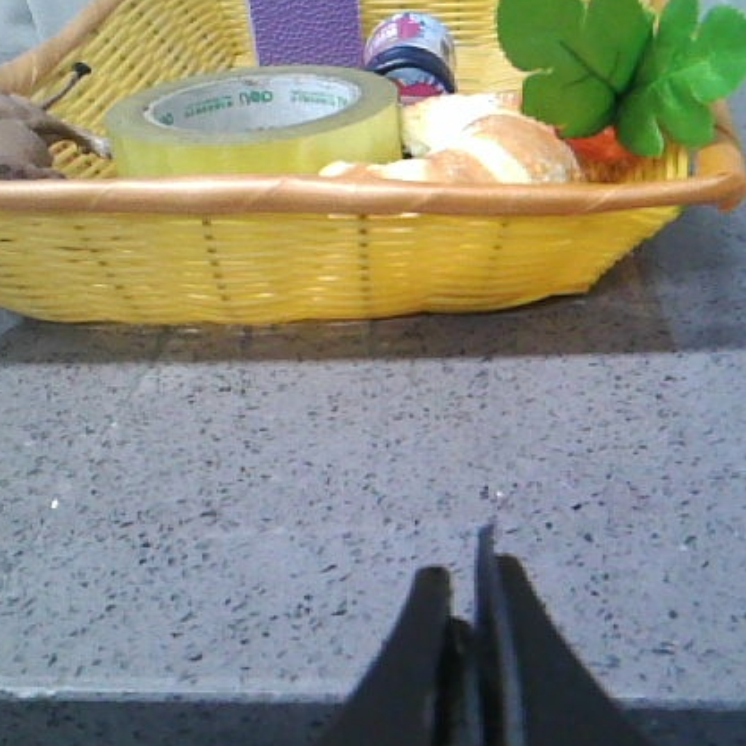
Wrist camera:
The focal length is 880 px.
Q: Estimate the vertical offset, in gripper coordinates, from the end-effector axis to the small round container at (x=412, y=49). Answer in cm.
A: up by 7.5
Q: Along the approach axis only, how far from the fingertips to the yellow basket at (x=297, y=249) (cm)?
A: 16.6
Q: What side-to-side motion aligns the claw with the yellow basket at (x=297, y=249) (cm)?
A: left by 5.1
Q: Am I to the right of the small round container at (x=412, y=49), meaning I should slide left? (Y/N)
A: Y
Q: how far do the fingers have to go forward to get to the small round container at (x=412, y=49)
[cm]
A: 34.9
